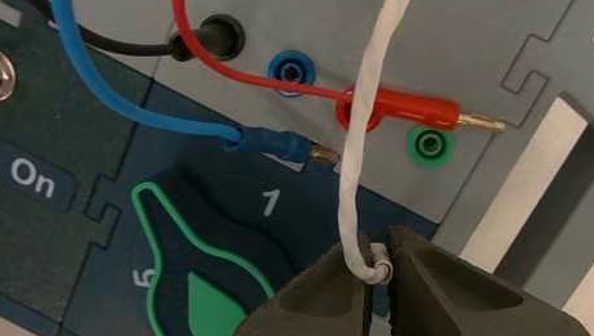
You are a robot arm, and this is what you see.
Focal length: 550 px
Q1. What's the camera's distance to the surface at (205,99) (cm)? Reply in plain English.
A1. From where the picture was taken, the surface at (205,99) is about 17.2 cm away.

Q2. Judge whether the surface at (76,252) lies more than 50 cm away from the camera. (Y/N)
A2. N

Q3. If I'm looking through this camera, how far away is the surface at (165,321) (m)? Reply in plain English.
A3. The surface at (165,321) sits 0.173 m from the camera.

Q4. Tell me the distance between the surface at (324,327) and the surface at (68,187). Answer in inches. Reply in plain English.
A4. Between the surface at (324,327) and the surface at (68,187), the distance is 5.3 in.

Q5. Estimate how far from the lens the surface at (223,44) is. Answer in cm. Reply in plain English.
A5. The estimated depth of the surface at (223,44) from the camera is 16.1 cm.

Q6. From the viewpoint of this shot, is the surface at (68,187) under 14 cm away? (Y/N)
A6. N

